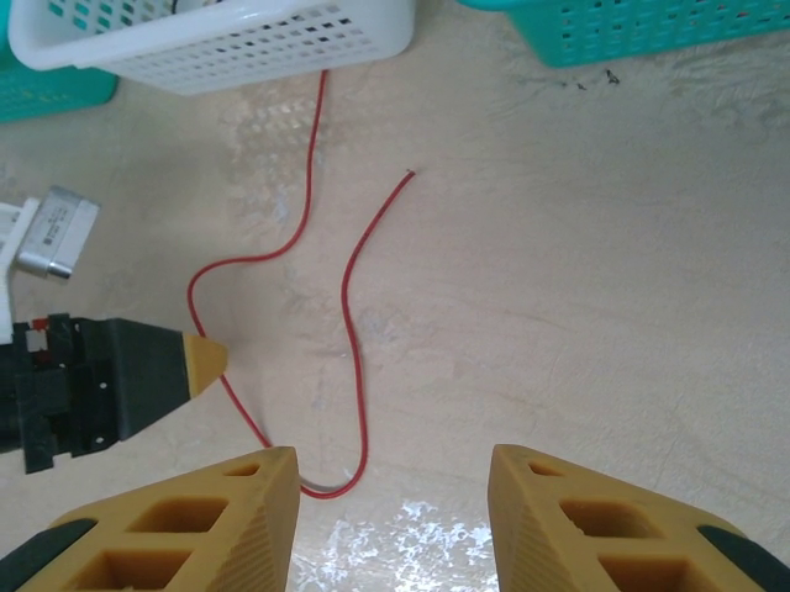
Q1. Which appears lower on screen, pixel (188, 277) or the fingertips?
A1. the fingertips

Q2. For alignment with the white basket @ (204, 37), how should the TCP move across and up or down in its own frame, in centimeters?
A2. left: 9.8, up: 7.8

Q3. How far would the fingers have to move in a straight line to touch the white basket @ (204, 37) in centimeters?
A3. 24.2

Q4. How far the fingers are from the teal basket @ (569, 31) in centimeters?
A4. 22.0

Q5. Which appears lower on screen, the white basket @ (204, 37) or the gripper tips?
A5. the gripper tips

